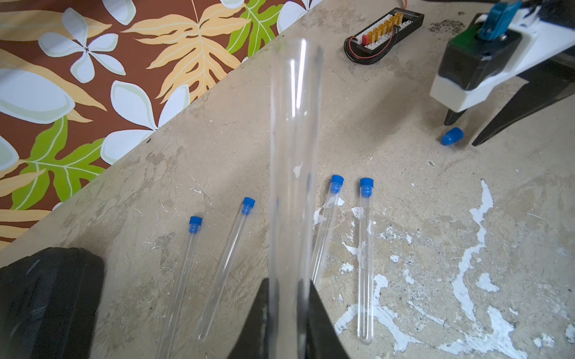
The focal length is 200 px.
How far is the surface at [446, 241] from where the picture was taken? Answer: 213 mm.
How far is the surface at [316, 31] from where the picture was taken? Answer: 484 mm.
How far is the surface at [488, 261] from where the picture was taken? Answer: 197 mm.
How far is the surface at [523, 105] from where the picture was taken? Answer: 179 mm.
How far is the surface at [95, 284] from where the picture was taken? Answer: 271 mm.
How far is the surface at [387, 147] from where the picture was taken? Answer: 283 mm.
